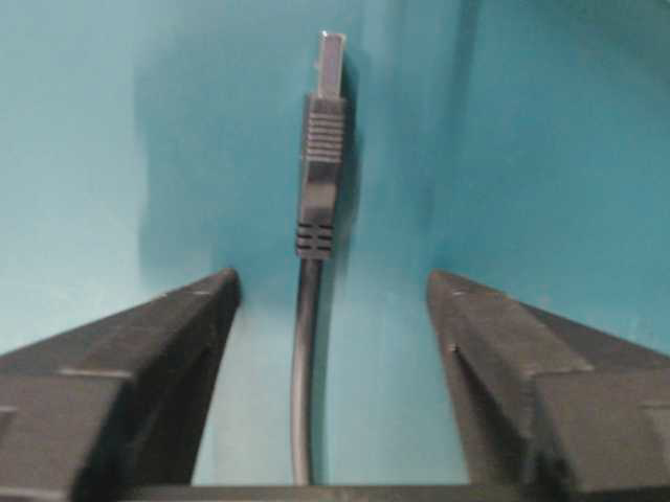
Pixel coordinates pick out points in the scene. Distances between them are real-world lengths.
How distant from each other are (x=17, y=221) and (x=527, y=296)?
12.0cm

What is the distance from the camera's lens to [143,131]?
0.148 meters

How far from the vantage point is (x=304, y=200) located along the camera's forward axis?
0.139 meters

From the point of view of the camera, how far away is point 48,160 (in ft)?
0.494

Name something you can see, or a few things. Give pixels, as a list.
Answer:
- USB cable [319, 177]

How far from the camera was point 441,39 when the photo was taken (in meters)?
0.142

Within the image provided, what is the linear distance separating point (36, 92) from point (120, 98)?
18 mm

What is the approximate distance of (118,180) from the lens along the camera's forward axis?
0.152 meters

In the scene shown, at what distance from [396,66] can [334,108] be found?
0.019 metres

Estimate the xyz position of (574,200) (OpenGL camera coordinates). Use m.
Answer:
(0.055, 0.014, -0.155)

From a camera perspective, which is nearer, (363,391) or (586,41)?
(586,41)

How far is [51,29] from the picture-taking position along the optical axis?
0.141 m

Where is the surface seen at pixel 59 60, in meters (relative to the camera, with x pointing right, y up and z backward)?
(-0.057, 0.042, -0.143)

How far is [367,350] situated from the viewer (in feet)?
0.553

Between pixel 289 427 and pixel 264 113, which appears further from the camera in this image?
pixel 289 427

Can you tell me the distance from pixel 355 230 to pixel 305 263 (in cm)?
1.5

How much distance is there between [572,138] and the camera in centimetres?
15.0
